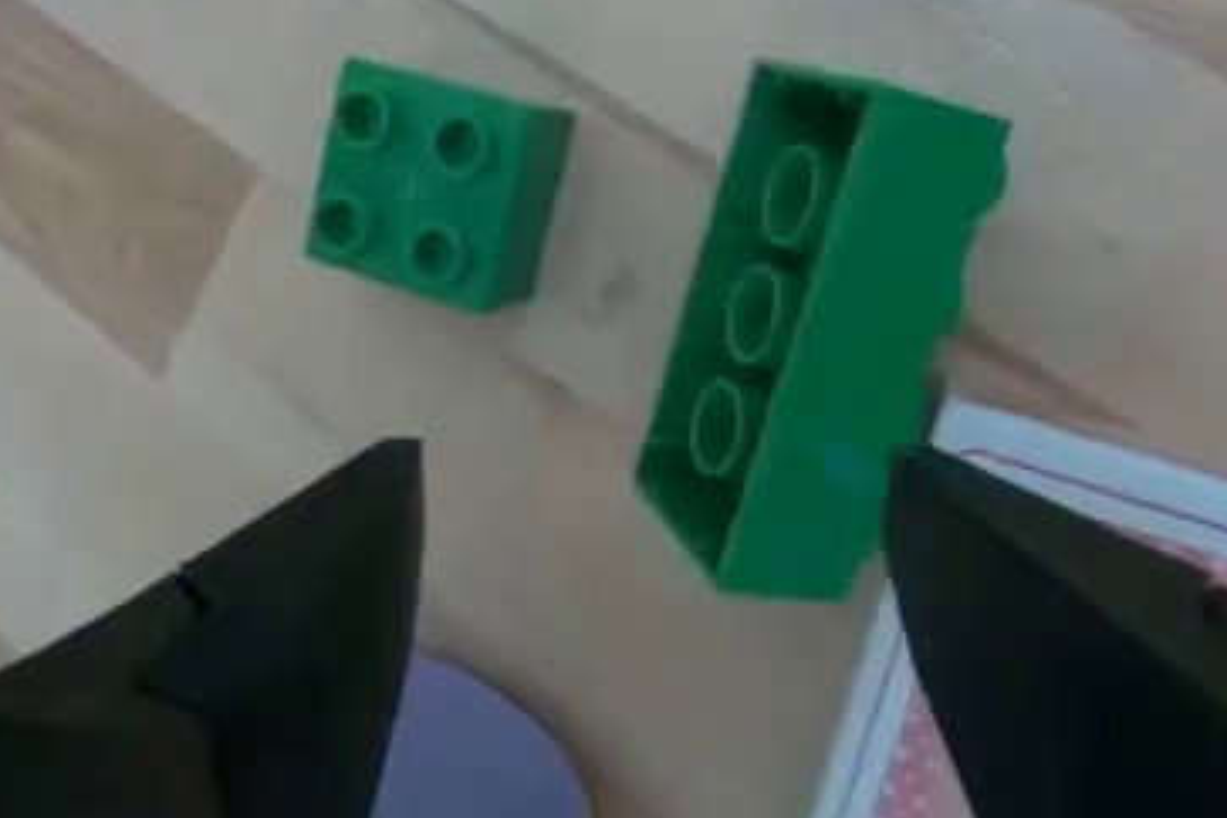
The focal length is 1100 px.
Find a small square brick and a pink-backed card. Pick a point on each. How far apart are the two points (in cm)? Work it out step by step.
Small square brick: pixel (444, 184), depth ≈ 16.1 cm
Pink-backed card: pixel (931, 806), depth ≈ 14.8 cm
Difference across the image ≈ 10.9 cm
Depth difference = 16.1 - 14.8 = 1.3 cm
Distance = √(difference across the image² + depth difference²) = √(10.9² + 1.3²) = 11.0 cm
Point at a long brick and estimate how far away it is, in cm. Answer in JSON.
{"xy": [806, 329], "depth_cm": 12.9}
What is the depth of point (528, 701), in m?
0.187
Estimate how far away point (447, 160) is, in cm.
15.8
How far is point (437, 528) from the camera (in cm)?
19.0
